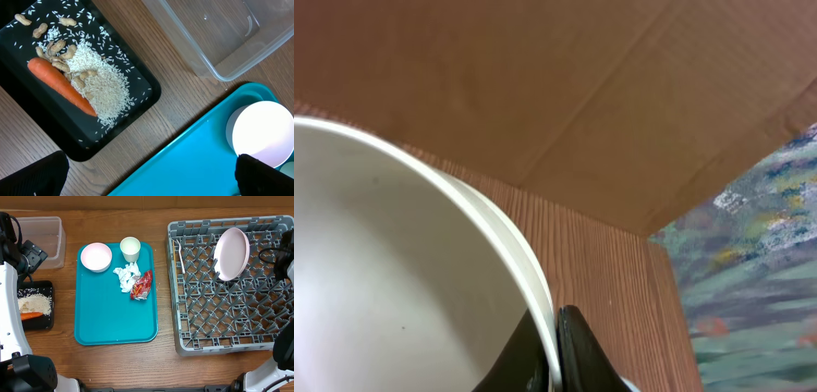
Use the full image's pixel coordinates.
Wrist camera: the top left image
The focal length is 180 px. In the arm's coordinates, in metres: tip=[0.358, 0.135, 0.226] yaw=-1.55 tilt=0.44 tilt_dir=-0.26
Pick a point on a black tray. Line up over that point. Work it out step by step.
Black tray: pixel (60, 122)
Going straight down, the gripper lands at: (135, 112)
Gap right in the image ≈ -0.132 m
Gap up in the image ≈ -0.017 m
Image right, in the arm's axes = (cos(yaw), sin(yaw)) = (cos(-1.55), sin(-1.55)) = (0.021, -1.000)
Image up, in the arm's axes = (-sin(yaw), cos(yaw)) = (1.000, 0.021)
Move = gap right * image right + gap up * image up = -0.132 * (0.021, -1.000) + (-0.017) * (1.000, 0.021) = (-0.020, 0.132) m
New position = tip + move = (0.358, 0.135) + (-0.020, 0.132) = (0.338, 0.267) m
Distance to move = sqrt((-0.020)^2 + 0.132^2) = 0.134 m
Already lined up (within 0.02 m)? 0.134 >= 0.02, so no
